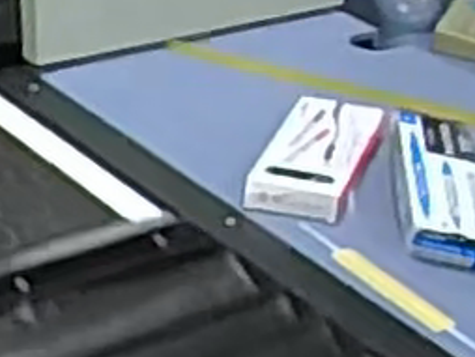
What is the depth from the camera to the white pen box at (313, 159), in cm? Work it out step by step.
Edges: (345, 101), (283, 216)
Actual span parallel to the image plane ≈ 10.1 cm
Span in the image = √((345 − 283)² + (216 − 101)²) = 131 px
Focal length ≈ 1340 px
Distance from the camera = focal length × actual span ÷ span in the image = 1340 × 10.1 ÷ 131 = 103.3 cm
